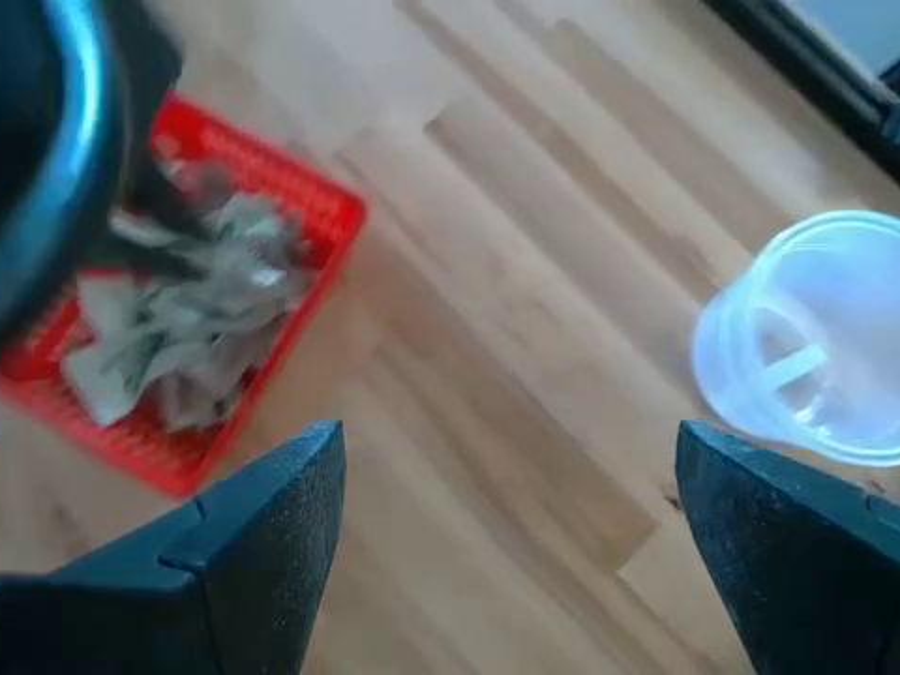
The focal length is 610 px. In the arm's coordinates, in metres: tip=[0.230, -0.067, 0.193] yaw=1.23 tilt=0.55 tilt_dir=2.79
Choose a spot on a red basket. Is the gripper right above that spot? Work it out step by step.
Red basket: pixel (165, 458)
Where the gripper would land: (481, 450)
Offset right in the picture ≈ -0.144 m
Offset up in the picture ≈ -0.004 m
Picture right, in the arm's axes = (cos(yaw), sin(yaw)) = (cos(1.23), sin(1.23)) = (0.334, 0.942)
Picture up, in the arm's axes = (-sin(yaw), cos(yaw)) = (-0.942, 0.334)
Move = offset right · picture right + offset up · picture up = -0.144 · (0.334, 0.942) + (-0.004) · (-0.942, 0.334) = (-0.044, -0.137) m
New position = tip + move = (0.230, -0.067) + (-0.044, -0.137) = (0.186, -0.204) m
Length of the move = √((-0.044)² + (-0.137)²) = 0.144 m
Lined up (within 0.02 m)? 0.144 ≥ 0.02, so no
